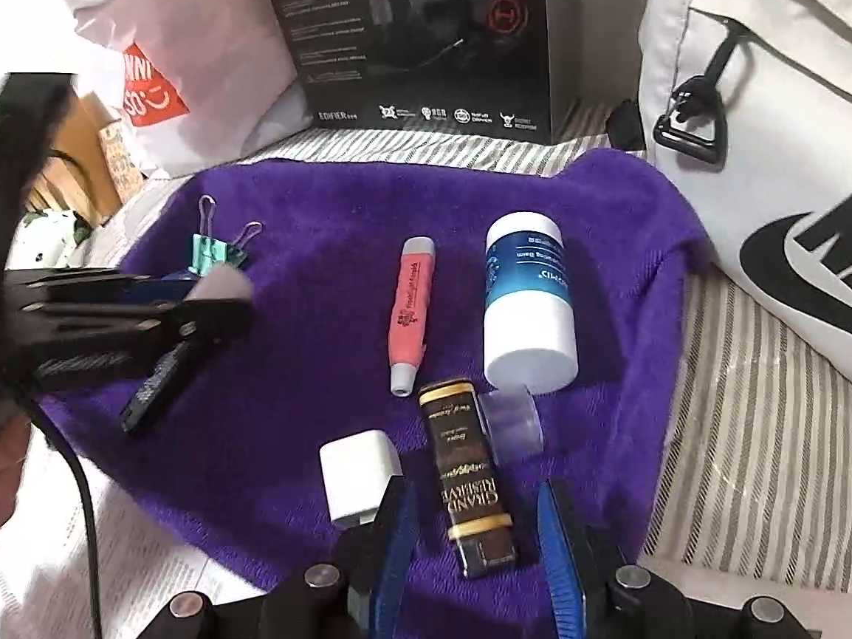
What's the range from the camera to the black-and-gold tube?
a. 0.078 m
b. 0.164 m
b
The striped sheet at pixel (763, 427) and the white Nike bag: which of them is farther from the lens?
a. the striped sheet
b. the white Nike bag
a
Is it the blue-and-white bottle or the pink marker that's closer to the camera?
a. the pink marker
b. the blue-and-white bottle
b
Please give distance of the black-and-gold tube at pixel (468, 471) from the striped sheet.
a. 0.273 m
b. 0.063 m
c. 0.131 m
c
Confirm or deny: the black-and-gold tube is wider than 0.04 m.
a. Yes
b. No
b
how far the white Nike bag at pixel (837, 167) from the blue-and-white bottle at pixel (531, 301)
a. 0.069 m
b. 0.137 m
b
